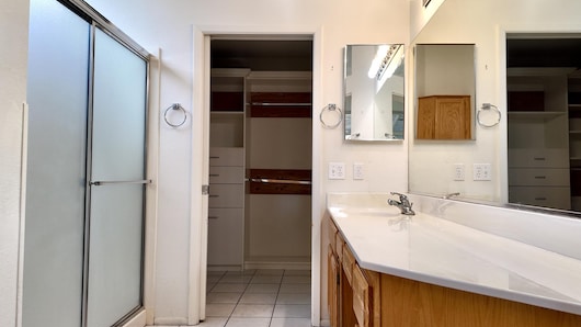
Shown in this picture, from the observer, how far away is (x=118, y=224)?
1843mm

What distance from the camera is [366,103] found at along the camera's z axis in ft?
6.68

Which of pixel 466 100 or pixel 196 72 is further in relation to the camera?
pixel 196 72

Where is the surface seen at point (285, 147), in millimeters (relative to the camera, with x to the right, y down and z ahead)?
(-54, -191, 3571)

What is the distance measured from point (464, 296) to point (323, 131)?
1.45 metres

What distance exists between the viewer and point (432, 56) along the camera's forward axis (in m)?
1.78

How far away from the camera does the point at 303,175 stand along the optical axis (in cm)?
353

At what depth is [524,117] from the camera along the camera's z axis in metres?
1.09

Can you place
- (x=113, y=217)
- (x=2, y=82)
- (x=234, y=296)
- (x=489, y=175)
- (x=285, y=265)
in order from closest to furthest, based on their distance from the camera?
(x=2, y=82), (x=489, y=175), (x=113, y=217), (x=234, y=296), (x=285, y=265)

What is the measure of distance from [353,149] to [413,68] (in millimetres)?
672

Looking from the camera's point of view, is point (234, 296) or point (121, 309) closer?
point (121, 309)

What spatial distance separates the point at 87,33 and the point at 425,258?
1.87 meters

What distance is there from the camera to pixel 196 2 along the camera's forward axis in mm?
2121

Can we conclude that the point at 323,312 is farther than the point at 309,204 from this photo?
No

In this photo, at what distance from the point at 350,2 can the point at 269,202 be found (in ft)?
7.35

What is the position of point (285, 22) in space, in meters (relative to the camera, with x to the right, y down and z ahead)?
(-0.03, -0.99, 2.08)

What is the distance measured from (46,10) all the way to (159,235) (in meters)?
1.40

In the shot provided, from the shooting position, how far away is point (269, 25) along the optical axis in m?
2.08

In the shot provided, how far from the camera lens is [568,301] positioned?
0.57 m

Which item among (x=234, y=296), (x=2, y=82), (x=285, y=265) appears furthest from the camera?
(x=285, y=265)

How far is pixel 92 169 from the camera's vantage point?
1.61 meters

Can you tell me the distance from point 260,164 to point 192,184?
5.04ft

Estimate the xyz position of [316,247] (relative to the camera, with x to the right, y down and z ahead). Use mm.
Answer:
(181, 577, 2057)
